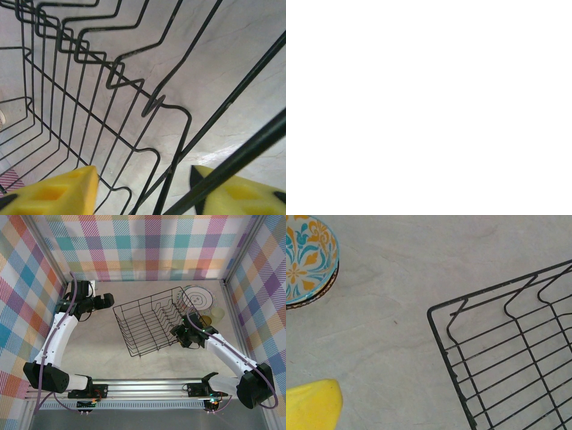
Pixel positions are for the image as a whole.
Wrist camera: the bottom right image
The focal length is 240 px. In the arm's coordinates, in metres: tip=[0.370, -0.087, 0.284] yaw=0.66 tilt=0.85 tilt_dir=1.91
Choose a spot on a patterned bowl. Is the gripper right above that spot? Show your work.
Patterned bowl: pixel (299, 258)
Where the gripper would land: (395, 388)
Gap right in the image ≈ -0.138 m
Gap up in the image ≈ 0.158 m
Image right, in the arm's axes = (cos(yaw), sin(yaw)) = (cos(0.66), sin(0.66)) = (0.790, 0.613)
Image up, in the arm's axes = (-sin(yaw), cos(yaw)) = (-0.613, 0.790)
Move = gap right × image right + gap up × image up = -0.138 × (0.790, 0.613) + 0.158 × (-0.613, 0.790) = (-0.206, 0.040) m
Goal = tip + move = (0.370, -0.087) + (-0.206, 0.040) = (0.164, -0.047) m
Distance to move = √((-0.206)² + 0.040²) = 0.210 m
Lined up (within 0.02 m)? 0.210 ≥ 0.02, so no
